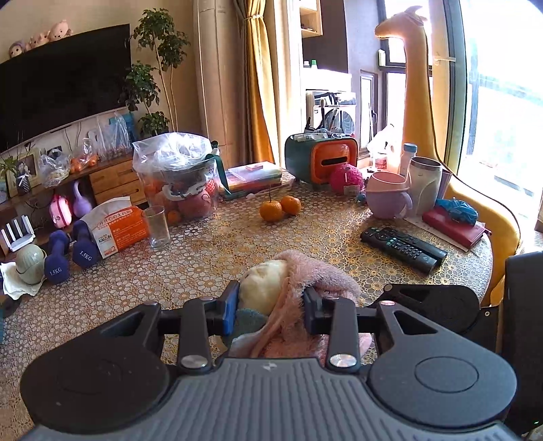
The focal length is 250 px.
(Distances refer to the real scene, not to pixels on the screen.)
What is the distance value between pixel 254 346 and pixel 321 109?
201.9 cm

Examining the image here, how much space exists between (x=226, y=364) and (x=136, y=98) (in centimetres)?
182.7

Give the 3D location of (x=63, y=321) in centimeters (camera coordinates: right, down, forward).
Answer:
(-35.1, 16.3, 30.6)

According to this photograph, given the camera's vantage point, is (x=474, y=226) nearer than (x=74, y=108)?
Yes

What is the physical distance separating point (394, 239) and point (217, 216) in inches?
15.96

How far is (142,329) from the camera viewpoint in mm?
69

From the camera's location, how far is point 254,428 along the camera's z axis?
0.126 ft

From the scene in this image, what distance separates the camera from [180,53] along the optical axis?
4.635 ft

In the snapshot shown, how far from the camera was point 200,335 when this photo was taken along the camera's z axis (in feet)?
0.232

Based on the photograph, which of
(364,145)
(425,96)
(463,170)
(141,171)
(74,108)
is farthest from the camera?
(364,145)

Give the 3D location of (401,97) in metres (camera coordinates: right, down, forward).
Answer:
(1.524, -1.477, 2.356)

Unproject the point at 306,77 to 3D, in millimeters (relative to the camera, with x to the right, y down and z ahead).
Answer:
(303, -1184, 1758)

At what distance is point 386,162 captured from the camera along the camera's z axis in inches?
100.03

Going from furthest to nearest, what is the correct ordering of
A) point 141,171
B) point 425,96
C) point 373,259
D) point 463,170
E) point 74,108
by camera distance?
point 74,108 → point 463,170 → point 425,96 → point 141,171 → point 373,259

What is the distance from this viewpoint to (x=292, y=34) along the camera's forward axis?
4.614 ft

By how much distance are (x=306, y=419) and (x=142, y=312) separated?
67 millimetres

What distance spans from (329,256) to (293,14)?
70.25 inches

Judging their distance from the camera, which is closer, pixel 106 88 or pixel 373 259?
pixel 373 259

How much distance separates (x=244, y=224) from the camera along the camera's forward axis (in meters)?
0.571

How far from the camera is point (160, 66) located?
1.416m

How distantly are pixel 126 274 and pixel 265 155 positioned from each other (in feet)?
4.593

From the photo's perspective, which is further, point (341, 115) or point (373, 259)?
point (341, 115)

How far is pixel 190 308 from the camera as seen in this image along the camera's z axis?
8.9 cm
